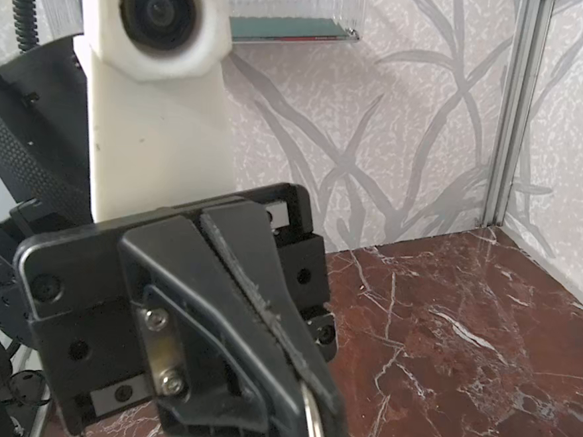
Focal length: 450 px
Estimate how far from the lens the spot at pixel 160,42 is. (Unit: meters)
0.130
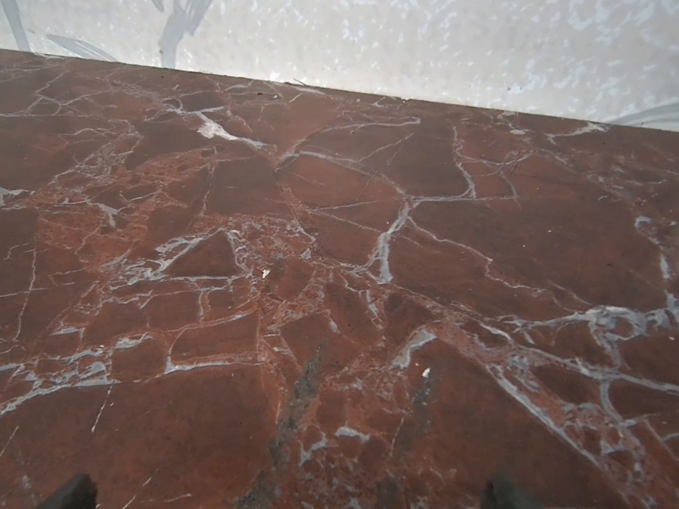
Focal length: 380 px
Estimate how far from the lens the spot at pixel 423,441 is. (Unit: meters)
0.174
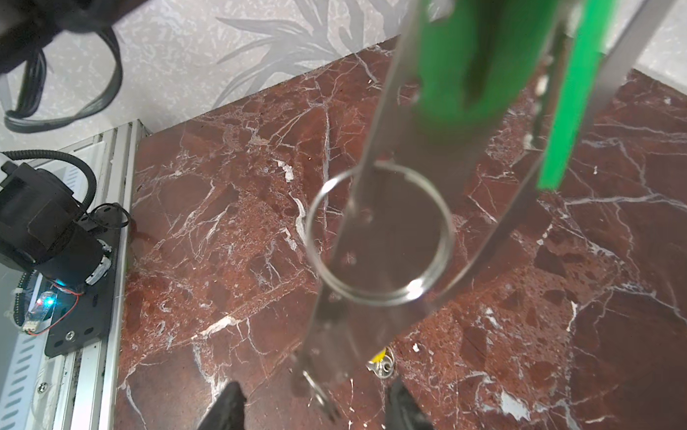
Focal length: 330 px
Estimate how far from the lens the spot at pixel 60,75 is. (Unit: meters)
0.519
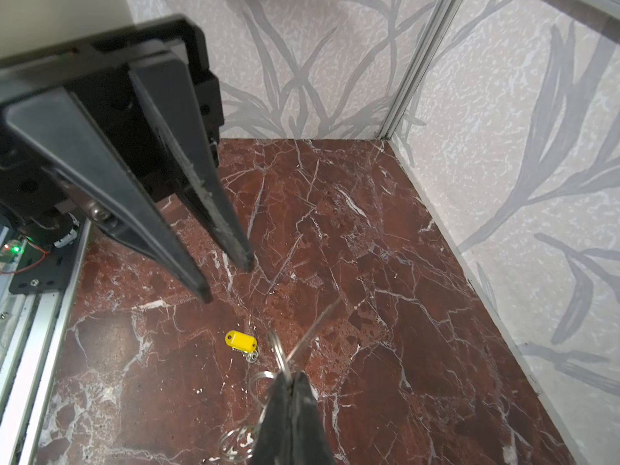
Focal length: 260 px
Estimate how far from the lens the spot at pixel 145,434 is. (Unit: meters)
0.307
